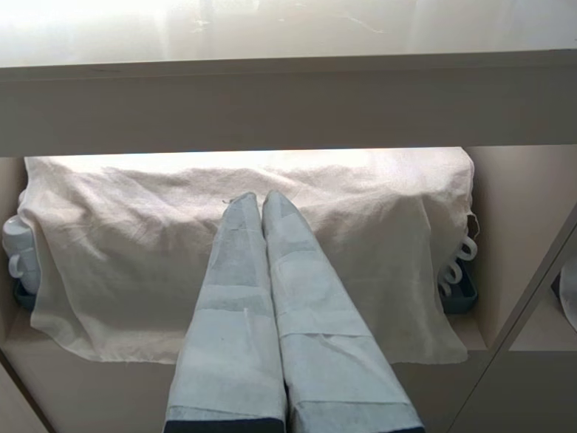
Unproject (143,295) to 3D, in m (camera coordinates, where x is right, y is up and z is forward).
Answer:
(-0.243, -0.132, 0.780)

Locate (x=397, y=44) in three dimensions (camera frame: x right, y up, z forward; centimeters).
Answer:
(9.8, 15.8, 46.6)

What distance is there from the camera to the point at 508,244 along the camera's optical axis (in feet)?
2.45

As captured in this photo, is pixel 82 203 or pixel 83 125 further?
pixel 82 203

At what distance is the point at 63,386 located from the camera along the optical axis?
83.3 centimetres

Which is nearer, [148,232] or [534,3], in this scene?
[534,3]

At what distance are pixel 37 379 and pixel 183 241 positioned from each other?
396 millimetres

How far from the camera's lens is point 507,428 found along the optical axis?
3.324 feet

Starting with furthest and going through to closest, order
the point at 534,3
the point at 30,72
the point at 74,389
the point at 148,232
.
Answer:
the point at 74,389, the point at 148,232, the point at 534,3, the point at 30,72

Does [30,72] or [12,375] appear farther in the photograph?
[12,375]

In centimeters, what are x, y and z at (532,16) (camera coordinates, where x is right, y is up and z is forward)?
(23.9, 19.8, 52.2)

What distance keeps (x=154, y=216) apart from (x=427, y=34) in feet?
1.54

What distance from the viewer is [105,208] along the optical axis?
748 millimetres

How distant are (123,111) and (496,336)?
2.143 ft

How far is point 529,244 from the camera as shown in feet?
2.30

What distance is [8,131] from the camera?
0.47 meters

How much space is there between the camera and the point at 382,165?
80.1 centimetres

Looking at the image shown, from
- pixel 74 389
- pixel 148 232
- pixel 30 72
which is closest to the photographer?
pixel 30 72

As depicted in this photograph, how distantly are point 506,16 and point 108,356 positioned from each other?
707 millimetres

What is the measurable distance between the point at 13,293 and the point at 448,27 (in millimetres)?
759

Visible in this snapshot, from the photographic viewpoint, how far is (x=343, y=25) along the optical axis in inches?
19.70

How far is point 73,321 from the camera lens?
0.77 meters

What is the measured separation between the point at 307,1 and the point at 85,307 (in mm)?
576
